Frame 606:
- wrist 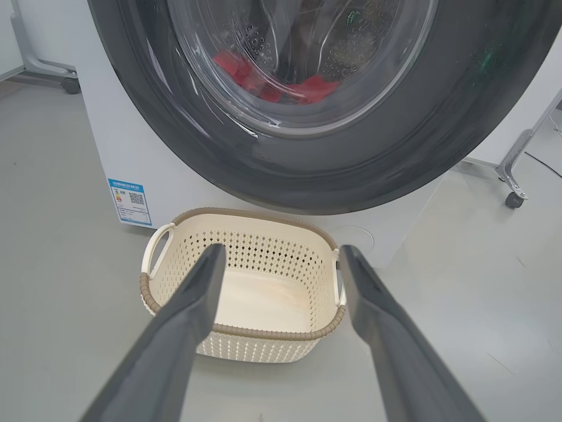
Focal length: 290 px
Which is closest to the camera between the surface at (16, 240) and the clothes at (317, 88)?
clothes at (317, 88)
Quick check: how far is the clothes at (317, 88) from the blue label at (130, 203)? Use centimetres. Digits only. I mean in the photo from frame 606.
34.7
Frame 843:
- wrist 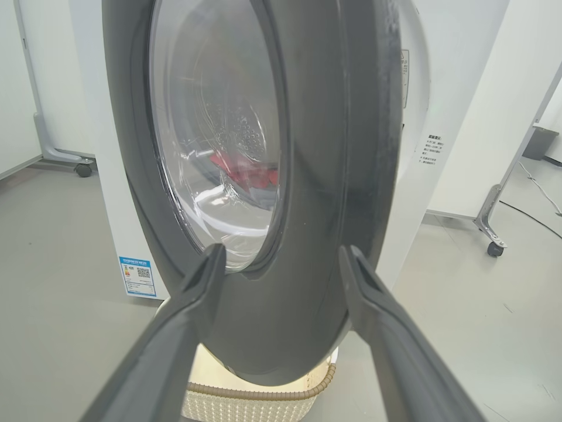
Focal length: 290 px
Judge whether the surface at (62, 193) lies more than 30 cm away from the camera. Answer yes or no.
Yes
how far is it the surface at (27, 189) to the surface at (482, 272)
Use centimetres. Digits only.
136.2
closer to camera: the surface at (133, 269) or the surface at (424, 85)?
surface at (424, 85)
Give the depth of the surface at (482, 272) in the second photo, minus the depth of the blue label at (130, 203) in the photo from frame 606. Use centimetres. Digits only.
36.9
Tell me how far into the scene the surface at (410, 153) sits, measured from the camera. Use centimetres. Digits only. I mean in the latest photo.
40.1
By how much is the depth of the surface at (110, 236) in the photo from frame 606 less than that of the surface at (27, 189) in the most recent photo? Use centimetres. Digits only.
29.6
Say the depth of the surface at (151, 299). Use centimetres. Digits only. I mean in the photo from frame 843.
56.3
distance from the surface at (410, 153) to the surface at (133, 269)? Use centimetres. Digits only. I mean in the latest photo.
50.1
